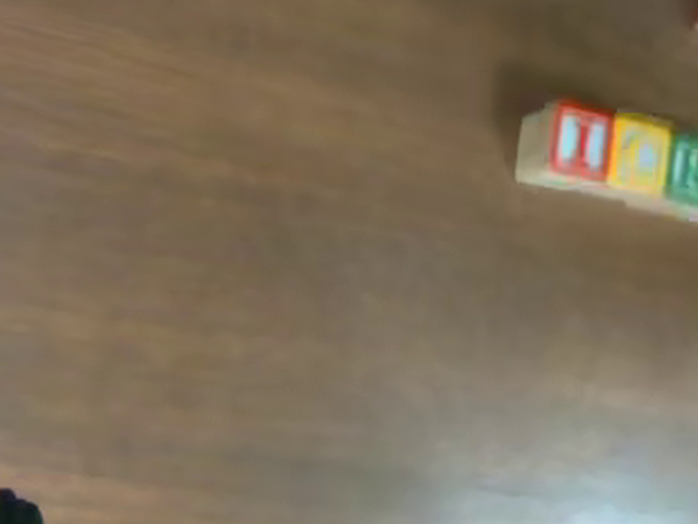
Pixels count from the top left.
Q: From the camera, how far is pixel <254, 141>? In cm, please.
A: 30.6 cm
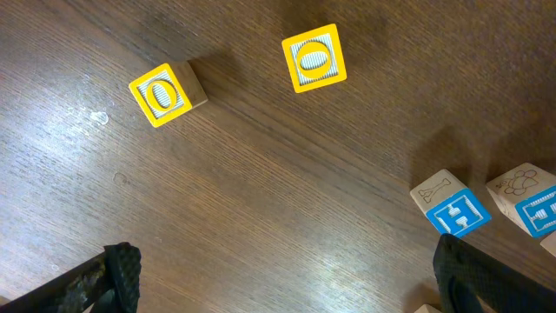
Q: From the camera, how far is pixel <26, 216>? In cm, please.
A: 25.3 cm
